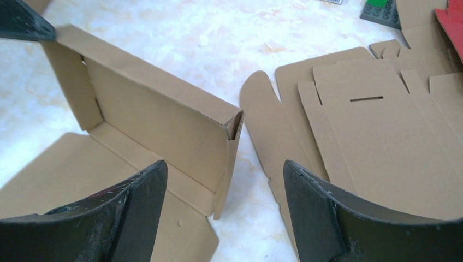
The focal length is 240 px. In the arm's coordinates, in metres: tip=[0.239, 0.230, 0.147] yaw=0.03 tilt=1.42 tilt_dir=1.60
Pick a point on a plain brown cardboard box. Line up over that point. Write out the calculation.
Plain brown cardboard box: at (152, 119)
Going straight down, the gripper lands at: (227, 214)
Offset right in the image ≈ -0.081 m
Offset up in the image ≈ 0.082 m
Image right, in the arm's axes = (cos(yaw), sin(yaw)) = (cos(0.03), sin(0.03)) = (1.000, 0.030)
Image up, in the arm's axes = (-sin(yaw), cos(yaw)) = (-0.030, 1.000)
Move = offset right × image right + offset up × image up = -0.081 × (1.000, 0.030) + 0.082 × (-0.030, 1.000) = (-0.083, 0.080) m
Goal = tip + move = (0.239, 0.230) + (-0.083, 0.080) = (0.156, 0.310) m
Length of the move = √((-0.083)² + 0.080²) = 0.115 m
Lined up before moving (within 0.02 m)? 0.115 ≥ 0.02, so no
